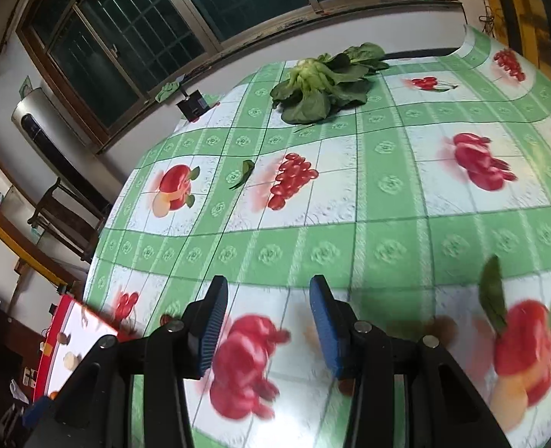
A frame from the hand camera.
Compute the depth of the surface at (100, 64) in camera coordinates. About 106.9 centimeters.
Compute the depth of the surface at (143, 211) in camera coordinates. About 32.8 centimeters.
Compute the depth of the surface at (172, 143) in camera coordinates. About 38.0 centimeters.
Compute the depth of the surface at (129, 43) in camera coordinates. About 103.7 centimeters.
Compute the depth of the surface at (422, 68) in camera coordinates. About 30.7 centimeters.
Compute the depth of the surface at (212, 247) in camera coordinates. About 24.5 centimeters.
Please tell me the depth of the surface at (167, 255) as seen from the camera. About 27.6 centimeters.
